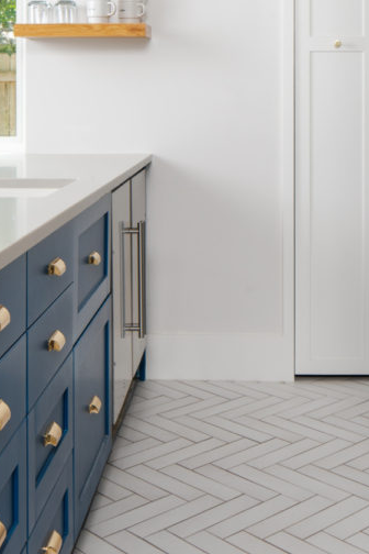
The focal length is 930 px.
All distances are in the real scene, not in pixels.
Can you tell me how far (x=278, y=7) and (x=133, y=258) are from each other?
1114mm

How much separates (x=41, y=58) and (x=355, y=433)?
180cm

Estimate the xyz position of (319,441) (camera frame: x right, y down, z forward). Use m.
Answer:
(0.43, 0.52, 2.99)

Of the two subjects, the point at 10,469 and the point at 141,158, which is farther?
the point at 141,158

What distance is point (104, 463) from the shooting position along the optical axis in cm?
253

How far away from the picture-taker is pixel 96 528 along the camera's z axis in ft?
7.85

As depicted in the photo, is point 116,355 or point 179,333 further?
point 179,333

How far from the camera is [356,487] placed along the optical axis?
8.57 ft

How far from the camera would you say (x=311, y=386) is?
11.7 ft

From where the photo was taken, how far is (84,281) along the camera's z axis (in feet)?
7.08

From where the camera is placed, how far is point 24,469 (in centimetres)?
157

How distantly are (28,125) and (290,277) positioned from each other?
1.17 metres

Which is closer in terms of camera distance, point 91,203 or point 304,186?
point 91,203

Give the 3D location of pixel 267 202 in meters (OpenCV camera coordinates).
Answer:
(0.32, -0.29, 3.56)

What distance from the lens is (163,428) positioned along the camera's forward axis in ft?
10.3

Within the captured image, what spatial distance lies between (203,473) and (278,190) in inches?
48.8

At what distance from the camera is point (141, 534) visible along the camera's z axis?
2.36m

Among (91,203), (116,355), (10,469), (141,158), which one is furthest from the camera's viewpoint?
(141,158)

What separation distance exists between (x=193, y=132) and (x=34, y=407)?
2063 millimetres

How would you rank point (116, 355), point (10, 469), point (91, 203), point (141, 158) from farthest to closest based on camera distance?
point (141, 158), point (116, 355), point (91, 203), point (10, 469)

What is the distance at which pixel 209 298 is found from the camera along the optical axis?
364cm

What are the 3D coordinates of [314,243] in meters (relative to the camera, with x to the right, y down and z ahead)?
(0.50, -0.13, 3.56)

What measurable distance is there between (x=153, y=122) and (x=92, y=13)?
467mm
